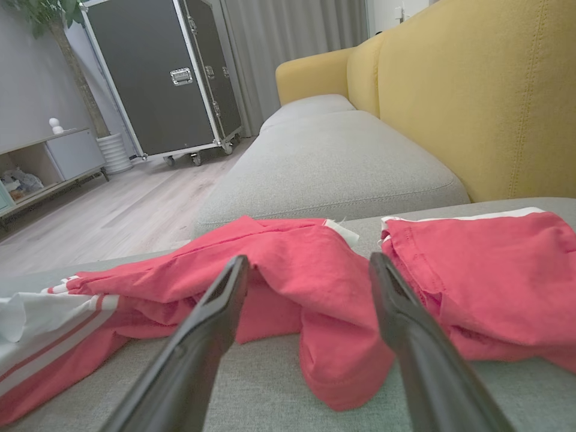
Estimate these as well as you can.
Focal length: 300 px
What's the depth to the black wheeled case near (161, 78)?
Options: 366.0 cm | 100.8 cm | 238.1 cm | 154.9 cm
238.1 cm
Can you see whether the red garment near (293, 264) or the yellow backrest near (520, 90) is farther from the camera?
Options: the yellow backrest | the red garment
the yellow backrest
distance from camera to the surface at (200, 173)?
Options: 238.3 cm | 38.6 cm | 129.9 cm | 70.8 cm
238.3 cm
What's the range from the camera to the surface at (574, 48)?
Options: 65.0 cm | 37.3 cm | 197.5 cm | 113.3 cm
37.3 cm
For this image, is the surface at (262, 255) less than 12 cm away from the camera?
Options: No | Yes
No
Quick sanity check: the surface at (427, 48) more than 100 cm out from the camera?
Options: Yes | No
No
